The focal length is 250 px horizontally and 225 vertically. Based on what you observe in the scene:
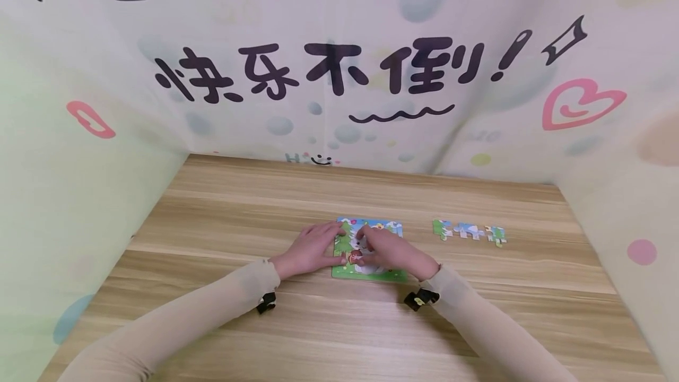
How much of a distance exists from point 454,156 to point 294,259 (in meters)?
0.480

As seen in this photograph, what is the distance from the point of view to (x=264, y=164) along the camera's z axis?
2.260ft

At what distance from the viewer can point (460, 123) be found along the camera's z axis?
0.535 metres

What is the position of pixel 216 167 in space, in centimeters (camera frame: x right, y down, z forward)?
(-32.9, -6.8, 67.3)

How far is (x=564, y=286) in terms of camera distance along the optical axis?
0.507 meters

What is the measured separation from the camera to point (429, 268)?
41.4cm

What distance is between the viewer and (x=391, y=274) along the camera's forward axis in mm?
514

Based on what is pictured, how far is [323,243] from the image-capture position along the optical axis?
0.492 m

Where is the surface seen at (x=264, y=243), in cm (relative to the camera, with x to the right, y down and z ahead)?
(-16.0, 12.3, 53.5)

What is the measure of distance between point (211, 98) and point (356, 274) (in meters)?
0.476

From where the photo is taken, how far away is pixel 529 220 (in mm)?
619

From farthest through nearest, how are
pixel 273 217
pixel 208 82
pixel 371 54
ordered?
1. pixel 273 217
2. pixel 208 82
3. pixel 371 54

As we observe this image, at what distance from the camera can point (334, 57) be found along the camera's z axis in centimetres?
41.5

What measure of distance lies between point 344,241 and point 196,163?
0.467 metres

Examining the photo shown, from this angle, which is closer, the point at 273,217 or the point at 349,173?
the point at 273,217

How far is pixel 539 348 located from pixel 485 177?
468 millimetres

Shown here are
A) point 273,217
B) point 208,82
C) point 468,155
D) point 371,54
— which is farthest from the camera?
point 468,155

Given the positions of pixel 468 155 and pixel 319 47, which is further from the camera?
pixel 468 155

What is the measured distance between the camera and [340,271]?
0.513 meters

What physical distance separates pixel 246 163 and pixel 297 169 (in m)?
0.143

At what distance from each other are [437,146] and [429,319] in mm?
410

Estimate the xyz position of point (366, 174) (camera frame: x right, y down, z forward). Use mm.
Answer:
(72, -49, 685)

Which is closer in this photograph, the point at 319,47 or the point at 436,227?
the point at 319,47
